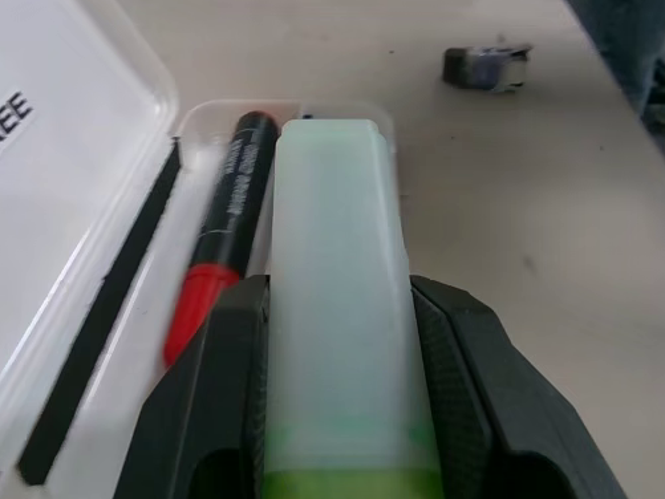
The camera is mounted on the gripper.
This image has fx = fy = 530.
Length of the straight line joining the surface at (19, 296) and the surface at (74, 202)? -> The distance is about 4 cm.
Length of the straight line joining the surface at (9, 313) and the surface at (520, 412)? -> The distance is about 12 cm.
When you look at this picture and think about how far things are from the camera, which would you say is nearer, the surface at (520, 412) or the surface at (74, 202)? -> The nearer one is the surface at (520, 412).
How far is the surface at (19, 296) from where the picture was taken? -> It's roughly 12 cm from the lens.
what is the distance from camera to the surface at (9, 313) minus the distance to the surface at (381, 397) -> My estimate is 4 cm.
